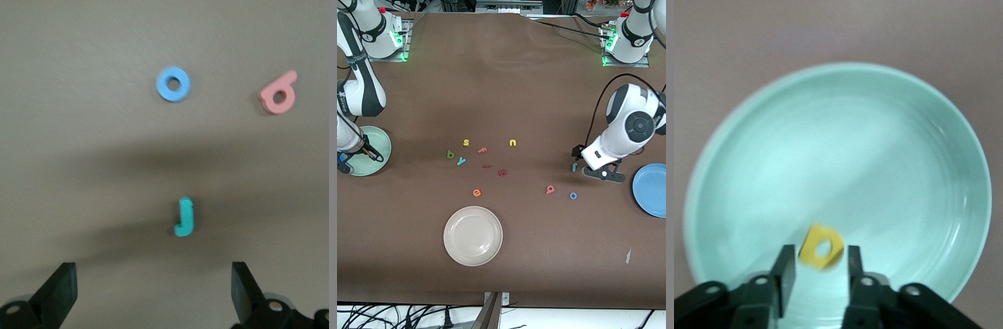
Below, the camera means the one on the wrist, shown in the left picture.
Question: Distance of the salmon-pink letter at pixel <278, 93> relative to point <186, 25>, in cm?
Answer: ~9 cm

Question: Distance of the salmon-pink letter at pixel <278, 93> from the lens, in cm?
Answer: It's 21 cm away.

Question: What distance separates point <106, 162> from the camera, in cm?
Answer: That's 22 cm.

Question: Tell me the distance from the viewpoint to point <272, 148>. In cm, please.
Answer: 22 cm or so.

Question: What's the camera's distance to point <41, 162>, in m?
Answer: Estimated at 0.21 m.

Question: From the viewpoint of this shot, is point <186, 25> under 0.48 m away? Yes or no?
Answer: Yes.

